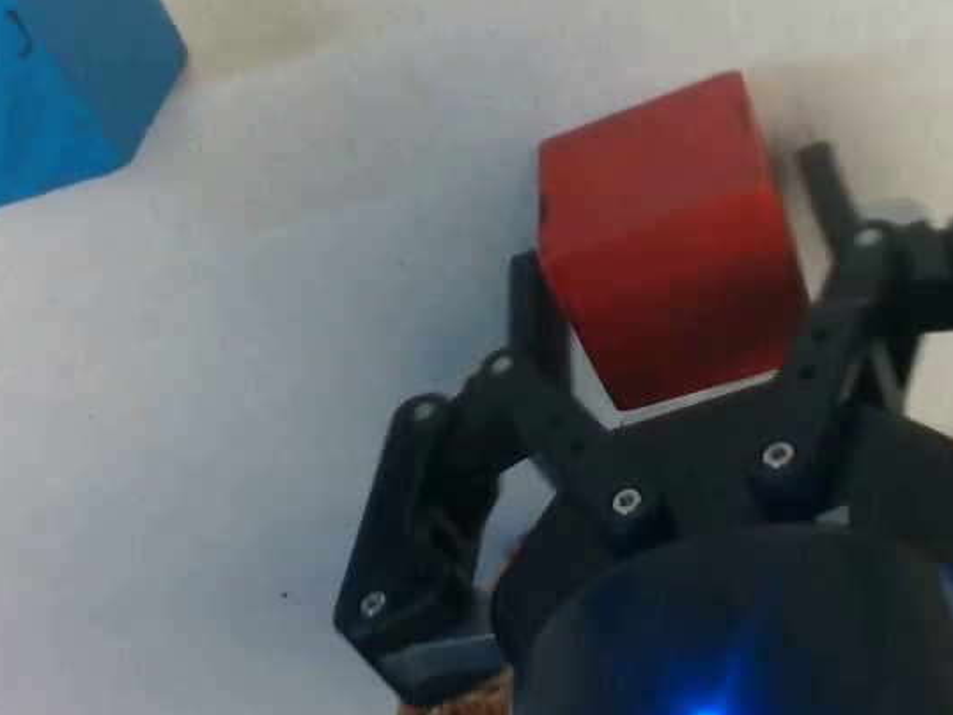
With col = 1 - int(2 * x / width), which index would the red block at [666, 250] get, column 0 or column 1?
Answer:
column 0
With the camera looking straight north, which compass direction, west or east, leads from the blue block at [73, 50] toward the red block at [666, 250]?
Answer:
east
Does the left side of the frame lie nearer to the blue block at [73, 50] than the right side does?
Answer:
yes
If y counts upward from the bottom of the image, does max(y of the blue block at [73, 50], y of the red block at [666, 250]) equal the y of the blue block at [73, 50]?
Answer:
yes
